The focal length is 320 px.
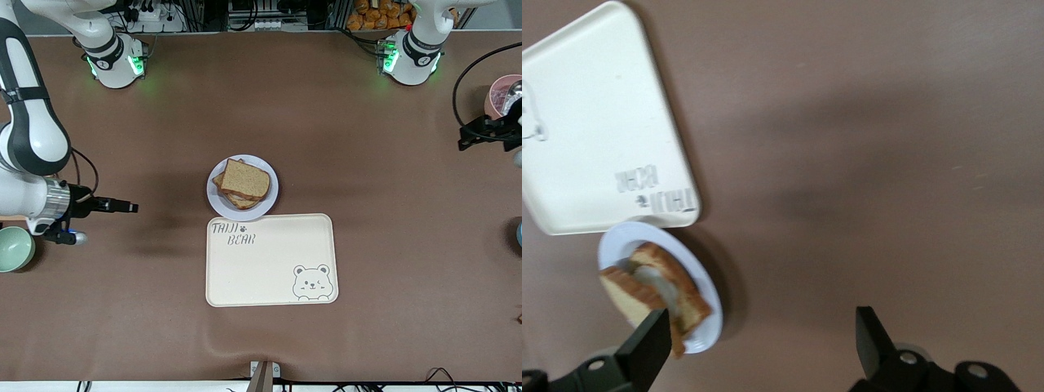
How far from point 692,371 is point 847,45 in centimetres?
56.3

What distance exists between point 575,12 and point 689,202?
0.262 meters

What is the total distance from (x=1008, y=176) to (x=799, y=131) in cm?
18.4

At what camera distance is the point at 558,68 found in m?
0.414

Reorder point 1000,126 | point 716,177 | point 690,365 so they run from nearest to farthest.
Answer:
point 1000,126
point 716,177
point 690,365

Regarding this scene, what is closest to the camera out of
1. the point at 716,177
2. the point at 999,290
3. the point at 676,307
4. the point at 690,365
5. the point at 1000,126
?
the point at 1000,126

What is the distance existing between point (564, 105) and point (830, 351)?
1.608 feet

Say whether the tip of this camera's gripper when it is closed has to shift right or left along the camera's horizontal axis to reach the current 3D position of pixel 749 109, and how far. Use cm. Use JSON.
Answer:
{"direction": "left", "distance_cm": 2.6}

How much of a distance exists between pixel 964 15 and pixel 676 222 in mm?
376

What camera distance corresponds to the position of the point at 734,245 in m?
0.403

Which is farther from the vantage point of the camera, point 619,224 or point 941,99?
point 619,224

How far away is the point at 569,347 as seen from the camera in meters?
0.743

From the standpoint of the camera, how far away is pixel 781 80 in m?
0.302

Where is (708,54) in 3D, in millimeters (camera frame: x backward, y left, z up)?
(-323, 79, 147)

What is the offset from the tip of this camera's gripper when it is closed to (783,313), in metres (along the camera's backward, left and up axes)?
(-0.247, -0.009, -0.091)

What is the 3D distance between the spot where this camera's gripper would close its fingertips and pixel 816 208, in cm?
18.4

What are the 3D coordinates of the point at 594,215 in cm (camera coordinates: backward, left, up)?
(-50.0, 30.4, -3.0)

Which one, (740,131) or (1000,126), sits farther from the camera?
(740,131)

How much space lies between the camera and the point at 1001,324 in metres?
0.299

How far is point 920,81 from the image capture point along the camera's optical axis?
0.837ft

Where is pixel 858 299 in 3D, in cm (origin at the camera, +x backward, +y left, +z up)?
(-35.5, -8.3, -11.5)

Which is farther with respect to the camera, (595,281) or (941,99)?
(595,281)

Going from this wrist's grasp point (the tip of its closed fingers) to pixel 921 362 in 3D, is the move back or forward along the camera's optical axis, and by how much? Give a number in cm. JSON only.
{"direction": "back", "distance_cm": 6.3}

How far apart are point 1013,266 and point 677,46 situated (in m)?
0.390

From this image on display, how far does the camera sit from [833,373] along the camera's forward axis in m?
0.413

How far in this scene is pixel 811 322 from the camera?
396 mm

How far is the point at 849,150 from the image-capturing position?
11.76 inches
